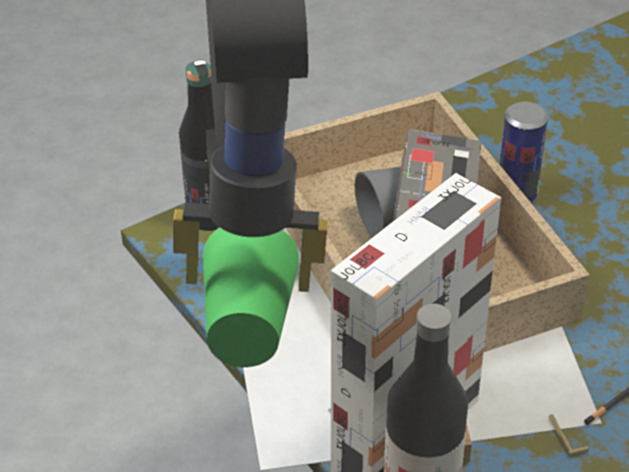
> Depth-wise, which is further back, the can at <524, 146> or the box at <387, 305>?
The can
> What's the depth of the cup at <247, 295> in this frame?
1.14 meters
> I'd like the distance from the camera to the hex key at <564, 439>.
1.47 meters
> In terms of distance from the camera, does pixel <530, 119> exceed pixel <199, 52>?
No
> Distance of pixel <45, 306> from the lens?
2.80 meters
